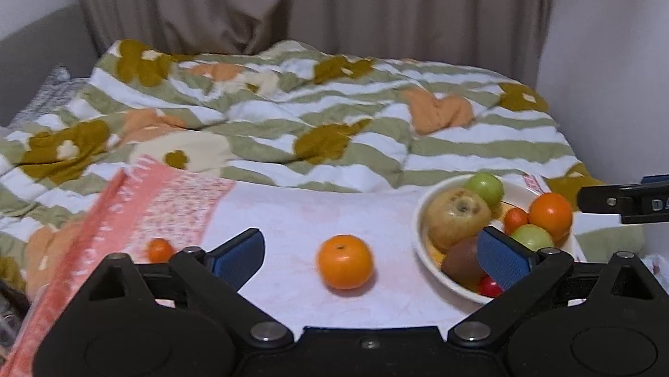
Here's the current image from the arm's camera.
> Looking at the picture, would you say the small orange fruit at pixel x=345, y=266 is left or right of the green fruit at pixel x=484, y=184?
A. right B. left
B. left
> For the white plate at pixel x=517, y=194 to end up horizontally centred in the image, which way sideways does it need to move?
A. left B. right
A. left
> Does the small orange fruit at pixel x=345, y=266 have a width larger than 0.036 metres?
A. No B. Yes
B. Yes
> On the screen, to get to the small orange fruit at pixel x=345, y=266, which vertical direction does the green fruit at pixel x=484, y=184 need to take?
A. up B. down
B. down
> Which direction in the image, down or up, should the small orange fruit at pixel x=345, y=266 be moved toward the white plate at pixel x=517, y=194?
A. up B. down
A. up
